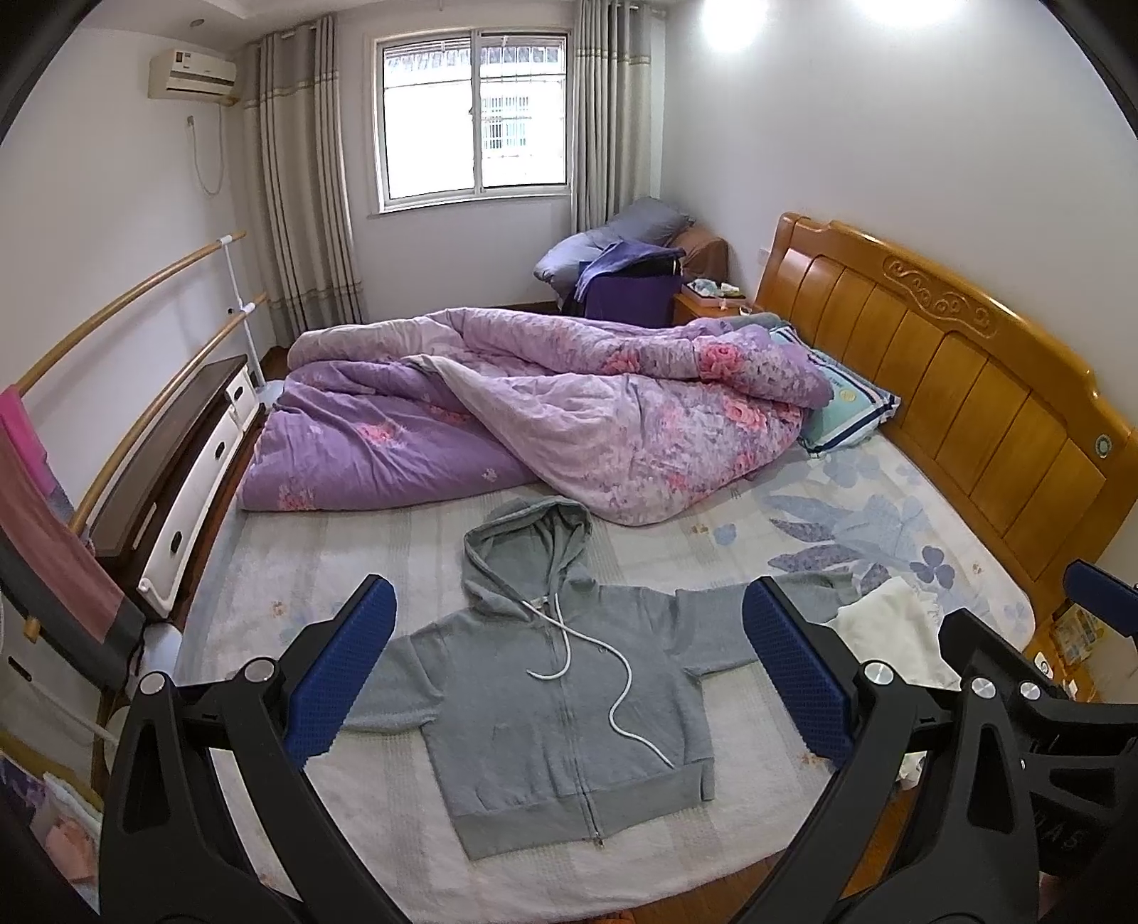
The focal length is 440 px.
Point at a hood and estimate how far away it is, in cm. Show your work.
Position in the image: (527, 550)
Edge pixels: (464, 560), (582, 558)
Apparent span = sqrt((582 - 464)^2 + (560 - 558)^2) = 118 px
Real span ≈ 18.7 cm
Distance = focal length * real span / apparent span = 440 * 18.7 / 118 = 69.7 cm
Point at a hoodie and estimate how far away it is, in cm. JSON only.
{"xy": [555, 701], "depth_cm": 50.0}
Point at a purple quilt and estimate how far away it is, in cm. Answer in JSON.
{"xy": [460, 402], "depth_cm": 86.4}
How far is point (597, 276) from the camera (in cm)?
169.9
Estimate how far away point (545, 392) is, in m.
0.868
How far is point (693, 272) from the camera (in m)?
1.799
